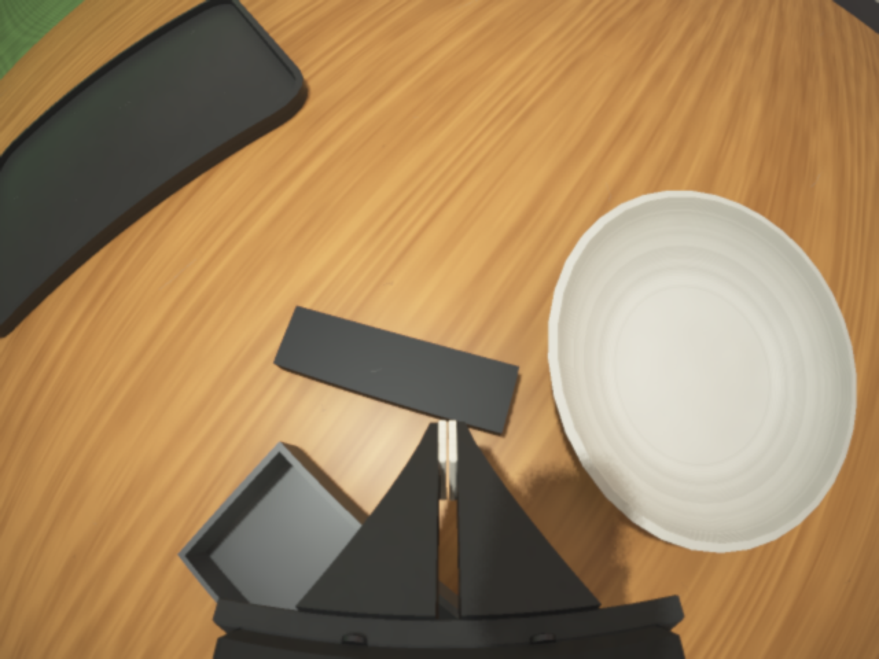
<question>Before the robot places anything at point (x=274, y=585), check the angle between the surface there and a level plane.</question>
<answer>roughly 0 deg</answer>
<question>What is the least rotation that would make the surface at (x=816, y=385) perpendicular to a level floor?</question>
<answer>roughly 46 deg</answer>
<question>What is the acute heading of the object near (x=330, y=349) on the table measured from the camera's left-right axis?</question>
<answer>roughly 17 deg</answer>
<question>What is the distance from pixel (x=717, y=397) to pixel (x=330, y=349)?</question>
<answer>roughly 15.3 cm</answer>
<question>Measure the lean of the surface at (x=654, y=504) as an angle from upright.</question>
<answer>roughly 40 deg</answer>
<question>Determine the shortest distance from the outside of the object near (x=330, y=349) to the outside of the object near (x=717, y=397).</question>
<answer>roughly 1.6 cm</answer>
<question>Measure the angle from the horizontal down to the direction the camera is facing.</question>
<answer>roughly 70 deg</answer>
